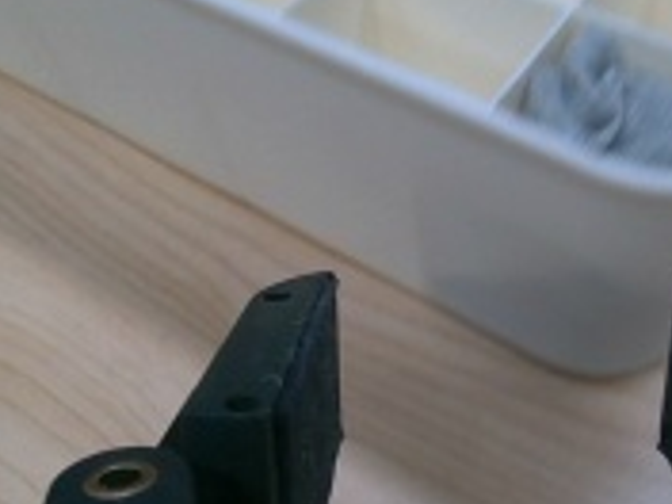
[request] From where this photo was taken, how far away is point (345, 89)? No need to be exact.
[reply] About 152 mm.
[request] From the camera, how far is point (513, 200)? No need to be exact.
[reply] About 145 mm.
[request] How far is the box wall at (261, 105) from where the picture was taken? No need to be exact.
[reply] About 176 mm.
